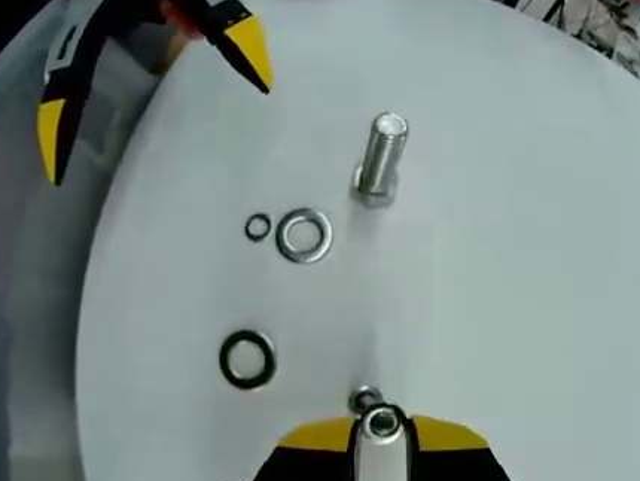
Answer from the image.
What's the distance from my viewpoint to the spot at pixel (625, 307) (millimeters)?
roughly 175 mm
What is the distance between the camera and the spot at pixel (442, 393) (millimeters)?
roughly 163 mm
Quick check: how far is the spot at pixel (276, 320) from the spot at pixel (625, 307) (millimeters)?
roughly 293 mm
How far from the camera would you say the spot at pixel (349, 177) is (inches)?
roughly 8.4 in
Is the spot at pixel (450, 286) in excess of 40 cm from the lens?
no
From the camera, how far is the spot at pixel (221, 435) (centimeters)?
roughly 15.9 cm
